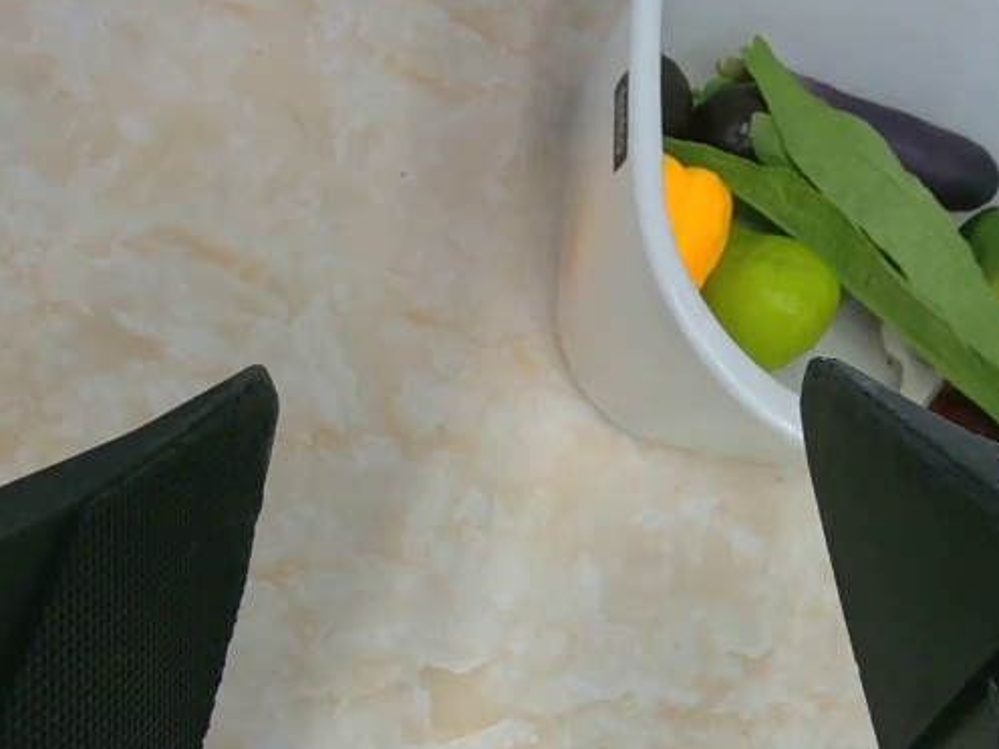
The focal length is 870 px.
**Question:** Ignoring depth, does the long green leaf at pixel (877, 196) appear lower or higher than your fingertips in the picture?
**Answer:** higher

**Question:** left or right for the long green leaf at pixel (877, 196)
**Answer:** right

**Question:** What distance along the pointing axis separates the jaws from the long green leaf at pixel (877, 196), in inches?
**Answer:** 9.3

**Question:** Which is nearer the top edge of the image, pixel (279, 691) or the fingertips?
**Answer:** the fingertips

